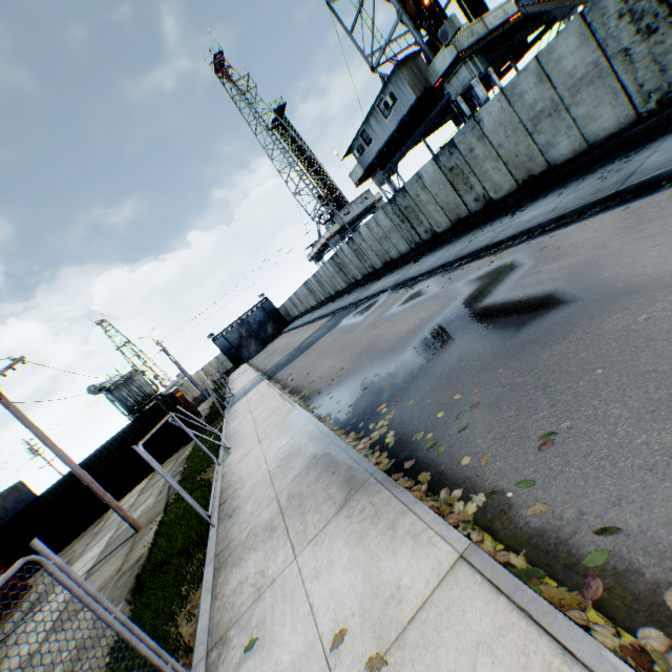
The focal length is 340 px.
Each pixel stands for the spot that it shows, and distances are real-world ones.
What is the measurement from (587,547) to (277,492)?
15.6 ft

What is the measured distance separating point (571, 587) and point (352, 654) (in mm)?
1710

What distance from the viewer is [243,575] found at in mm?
4551

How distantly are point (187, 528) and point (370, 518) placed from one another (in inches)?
215

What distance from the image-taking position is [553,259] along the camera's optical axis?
6766 millimetres

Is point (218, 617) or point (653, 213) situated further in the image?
point (653, 213)

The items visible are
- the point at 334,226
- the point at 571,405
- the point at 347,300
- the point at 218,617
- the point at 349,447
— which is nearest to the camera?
the point at 571,405

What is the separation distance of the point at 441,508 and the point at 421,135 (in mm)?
22953

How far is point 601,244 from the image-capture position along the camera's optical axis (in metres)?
5.96

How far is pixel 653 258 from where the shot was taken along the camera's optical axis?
4586mm

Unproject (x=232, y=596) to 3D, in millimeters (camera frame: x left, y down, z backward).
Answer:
(1330, 3355, -4320)

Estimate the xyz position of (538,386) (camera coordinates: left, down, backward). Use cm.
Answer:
(-243, 61, -404)

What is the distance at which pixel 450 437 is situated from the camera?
4352mm

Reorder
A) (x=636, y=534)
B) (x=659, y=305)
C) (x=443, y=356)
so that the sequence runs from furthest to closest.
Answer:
1. (x=443, y=356)
2. (x=659, y=305)
3. (x=636, y=534)

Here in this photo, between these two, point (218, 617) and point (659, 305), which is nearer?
point (659, 305)

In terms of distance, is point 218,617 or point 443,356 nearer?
point 218,617

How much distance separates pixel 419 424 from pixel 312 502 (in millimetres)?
1953

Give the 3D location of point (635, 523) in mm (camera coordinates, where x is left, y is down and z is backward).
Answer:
(-2041, 1276, -2287)

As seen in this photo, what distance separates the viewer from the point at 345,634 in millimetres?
2816

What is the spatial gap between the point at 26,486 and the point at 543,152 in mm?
50246

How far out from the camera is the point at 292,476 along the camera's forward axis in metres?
6.13

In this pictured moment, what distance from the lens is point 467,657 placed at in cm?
212

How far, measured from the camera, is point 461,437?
13.8 ft
